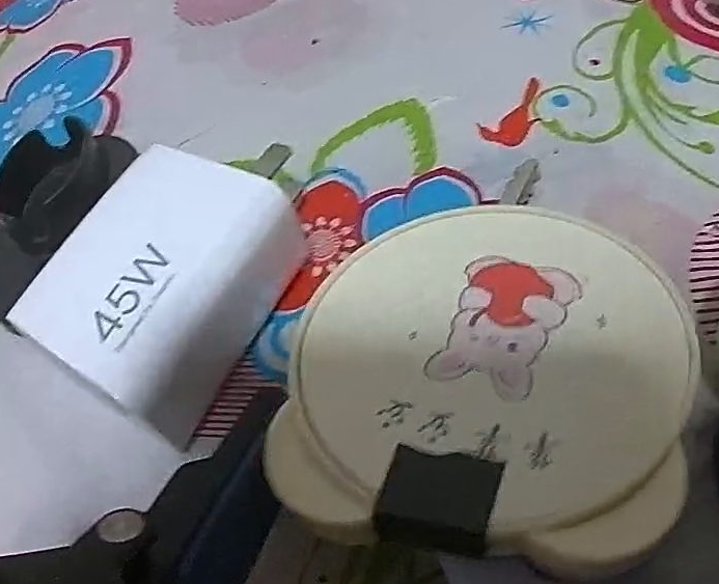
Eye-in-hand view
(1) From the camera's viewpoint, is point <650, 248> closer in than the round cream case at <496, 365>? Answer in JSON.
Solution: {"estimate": false}
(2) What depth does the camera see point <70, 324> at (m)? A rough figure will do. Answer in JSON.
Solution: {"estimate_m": 0.12}
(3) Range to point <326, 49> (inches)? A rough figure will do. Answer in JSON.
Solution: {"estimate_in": 8}
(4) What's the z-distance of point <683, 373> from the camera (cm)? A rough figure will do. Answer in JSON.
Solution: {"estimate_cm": 10}
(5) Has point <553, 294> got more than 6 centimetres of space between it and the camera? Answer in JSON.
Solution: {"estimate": true}
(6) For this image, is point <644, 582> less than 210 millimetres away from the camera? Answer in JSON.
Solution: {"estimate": true}
